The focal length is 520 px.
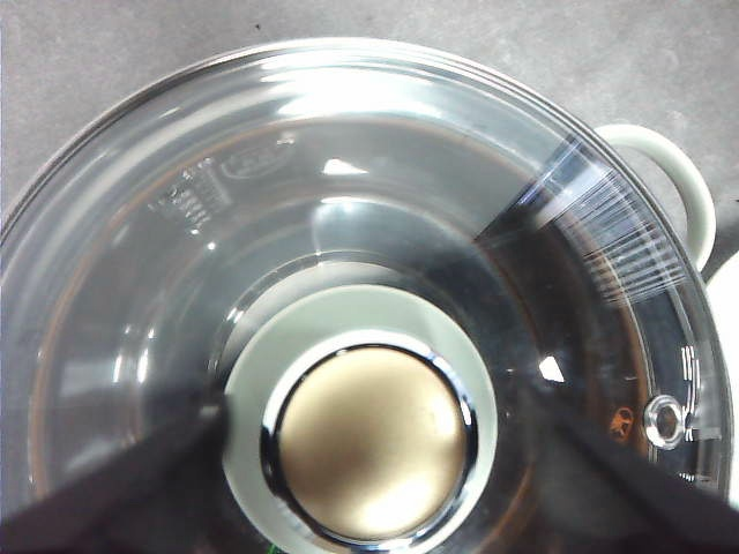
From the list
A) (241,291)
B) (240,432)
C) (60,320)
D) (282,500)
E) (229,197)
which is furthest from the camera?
(241,291)

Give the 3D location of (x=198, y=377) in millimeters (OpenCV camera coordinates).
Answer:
(-85, 46, 239)

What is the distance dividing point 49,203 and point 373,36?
234 mm

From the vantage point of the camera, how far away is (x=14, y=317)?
16.0cm

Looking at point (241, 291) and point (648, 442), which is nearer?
point (648, 442)

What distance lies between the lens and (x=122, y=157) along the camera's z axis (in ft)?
0.53

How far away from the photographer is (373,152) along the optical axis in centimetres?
19.5

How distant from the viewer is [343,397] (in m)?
0.11

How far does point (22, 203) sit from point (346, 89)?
104 millimetres

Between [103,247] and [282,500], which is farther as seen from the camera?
[103,247]

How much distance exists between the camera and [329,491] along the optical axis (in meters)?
0.10

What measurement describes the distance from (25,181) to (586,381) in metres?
0.31

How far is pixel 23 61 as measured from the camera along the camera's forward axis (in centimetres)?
30.7

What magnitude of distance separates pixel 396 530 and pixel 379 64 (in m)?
0.14

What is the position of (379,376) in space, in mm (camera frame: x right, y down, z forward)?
(-1, 21, 109)

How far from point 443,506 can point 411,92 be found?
5.07 inches

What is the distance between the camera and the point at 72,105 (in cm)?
30.6

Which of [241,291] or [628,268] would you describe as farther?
[241,291]

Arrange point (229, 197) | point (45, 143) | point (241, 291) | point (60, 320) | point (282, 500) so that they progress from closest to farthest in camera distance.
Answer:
point (282, 500) < point (60, 320) < point (229, 197) < point (241, 291) < point (45, 143)

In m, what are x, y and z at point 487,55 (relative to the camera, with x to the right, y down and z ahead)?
(0.066, -0.140, 0.335)

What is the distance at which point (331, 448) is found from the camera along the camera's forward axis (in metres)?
0.11

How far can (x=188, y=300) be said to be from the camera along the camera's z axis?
223 millimetres

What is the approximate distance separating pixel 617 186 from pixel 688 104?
0.715 feet
